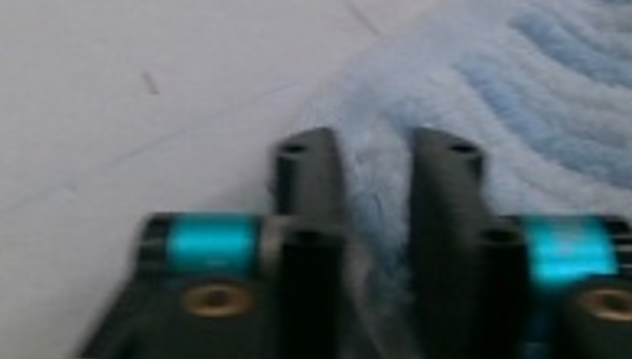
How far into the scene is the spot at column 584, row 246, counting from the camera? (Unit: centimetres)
The spot at column 584, row 246 sits about 8.0 centimetres away.

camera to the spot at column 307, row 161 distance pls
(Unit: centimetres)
It's roughly 9.2 centimetres from the lens.

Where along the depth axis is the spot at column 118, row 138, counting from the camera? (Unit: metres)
Somewhere near 0.121 metres.

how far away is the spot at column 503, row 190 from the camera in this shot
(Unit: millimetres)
It's about 107 millimetres away.

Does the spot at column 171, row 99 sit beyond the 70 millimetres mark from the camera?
yes

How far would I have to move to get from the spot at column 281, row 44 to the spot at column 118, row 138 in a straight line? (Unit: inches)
Best guess: 1.4 inches.

